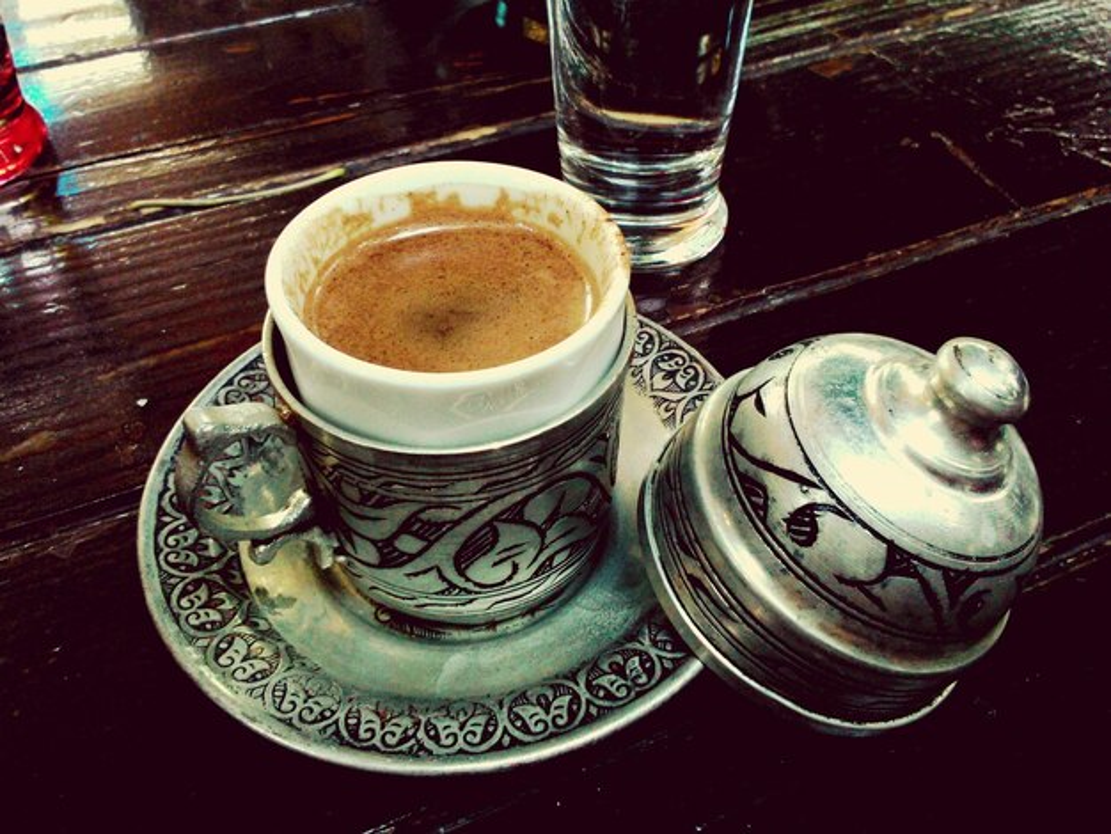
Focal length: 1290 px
Input: For a 3 cm opening, is the white porcelain cup at pixel [469, 389] narrow enough? Write 1 for yes and 0 for no.
Output: 0
Input: How far off is the decorative metal saucer at pixel [400, 666] from the white porcelain cup at pixel [469, 389], in cm? No need to be exact.
Output: About 7 cm
Input: If you measured from the camera, would the white porcelain cup at pixel [469, 389] or the decorative metal saucer be closer?
Output: The white porcelain cup
